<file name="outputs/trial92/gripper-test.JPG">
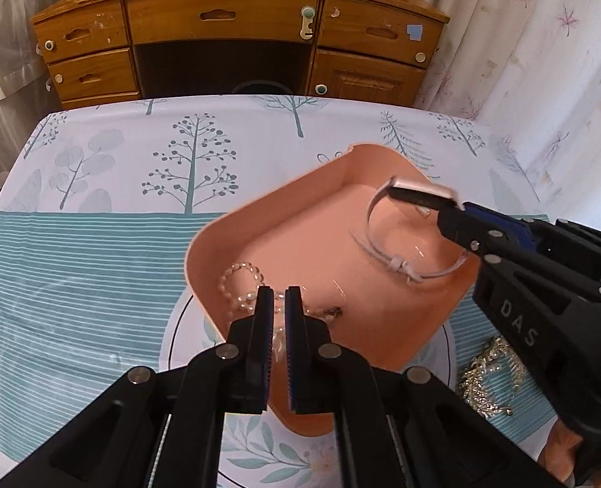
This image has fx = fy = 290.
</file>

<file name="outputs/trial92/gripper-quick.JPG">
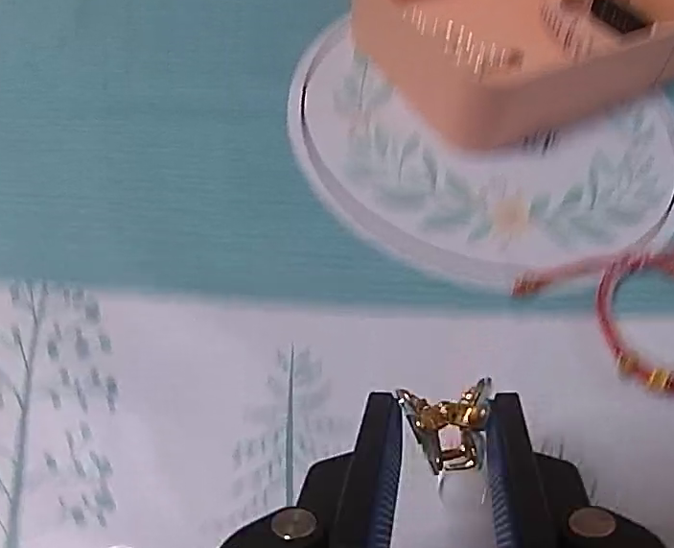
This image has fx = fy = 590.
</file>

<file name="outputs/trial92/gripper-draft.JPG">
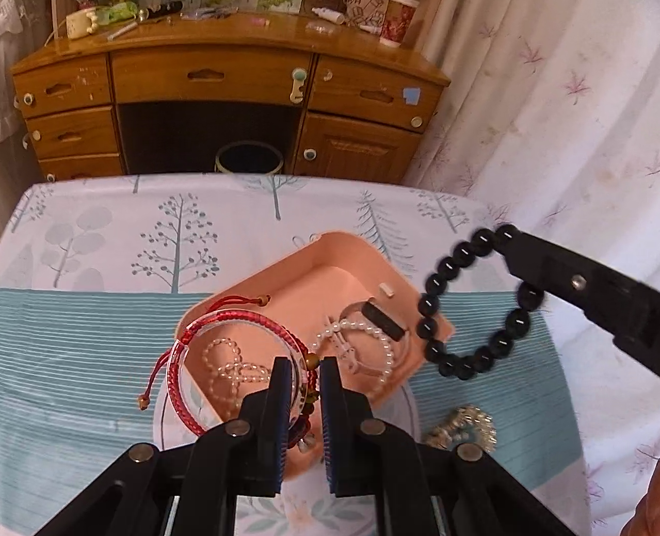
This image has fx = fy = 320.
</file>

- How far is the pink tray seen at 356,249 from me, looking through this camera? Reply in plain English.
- In camera coordinates, the pink tray seen at 356,249 has a depth of 0.278 m.
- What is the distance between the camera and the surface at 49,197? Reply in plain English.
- Along the camera's viewing axis, the surface at 49,197 is 0.267 m out.
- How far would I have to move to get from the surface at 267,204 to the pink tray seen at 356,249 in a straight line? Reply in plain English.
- Going straight from the surface at 267,204 to the pink tray seen at 356,249 covers 0.119 m.
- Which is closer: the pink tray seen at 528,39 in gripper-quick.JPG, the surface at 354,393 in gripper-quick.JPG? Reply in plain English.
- Between the pink tray seen at 528,39 in gripper-quick.JPG and the surface at 354,393 in gripper-quick.JPG, the one that comes first in depth is the surface at 354,393 in gripper-quick.JPG.
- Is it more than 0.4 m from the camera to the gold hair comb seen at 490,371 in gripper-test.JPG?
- no
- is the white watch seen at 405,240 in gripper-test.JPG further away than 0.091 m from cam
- yes
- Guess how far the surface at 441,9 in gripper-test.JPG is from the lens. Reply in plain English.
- The depth at the surface at 441,9 in gripper-test.JPG is 0.536 m.
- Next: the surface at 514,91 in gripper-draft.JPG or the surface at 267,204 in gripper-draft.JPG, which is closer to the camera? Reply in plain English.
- Of the surface at 514,91 in gripper-draft.JPG and the surface at 267,204 in gripper-draft.JPG, the shallower in depth is the surface at 267,204 in gripper-draft.JPG.
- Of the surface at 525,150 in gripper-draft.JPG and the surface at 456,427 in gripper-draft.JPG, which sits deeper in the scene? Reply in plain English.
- Looking at the surface at 525,150 in gripper-draft.JPG and the surface at 456,427 in gripper-draft.JPG, the one further back is the surface at 525,150 in gripper-draft.JPG.
